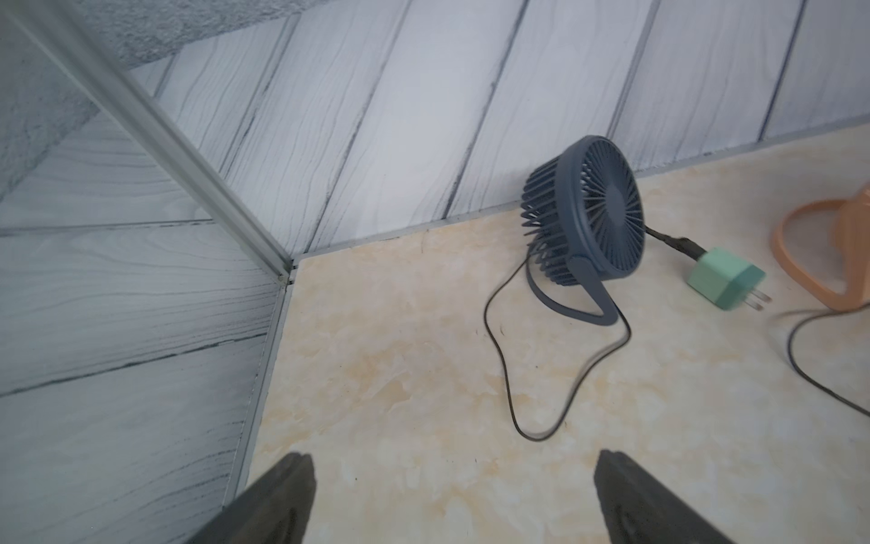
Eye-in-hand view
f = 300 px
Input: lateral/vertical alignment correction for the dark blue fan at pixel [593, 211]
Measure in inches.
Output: right by 5.1; up by 0.9
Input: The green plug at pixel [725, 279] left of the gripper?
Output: Nope
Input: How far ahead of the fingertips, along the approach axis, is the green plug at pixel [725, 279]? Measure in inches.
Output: 7.3
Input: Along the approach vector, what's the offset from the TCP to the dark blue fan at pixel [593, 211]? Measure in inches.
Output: 8.0
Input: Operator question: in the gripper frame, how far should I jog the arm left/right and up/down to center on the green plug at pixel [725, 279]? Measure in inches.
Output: right by 10.0; down by 1.2
